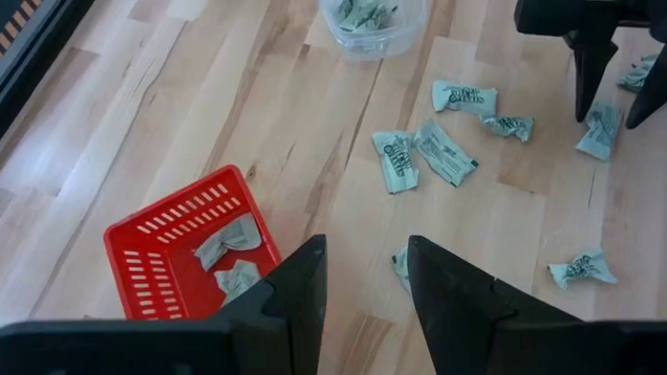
(1) i need the depth for the point at x=424, y=110
Solution: 32.5 cm
(2) I'd like the distance from the camera to the point at x=64, y=255.
Solution: 31.3 cm
(3) I want to know how far the point at x=545, y=128 is from the camera.
Solution: 30.8 cm
(4) For this image, determine the depth of the point at x=431, y=286.
Solution: 8.5 cm
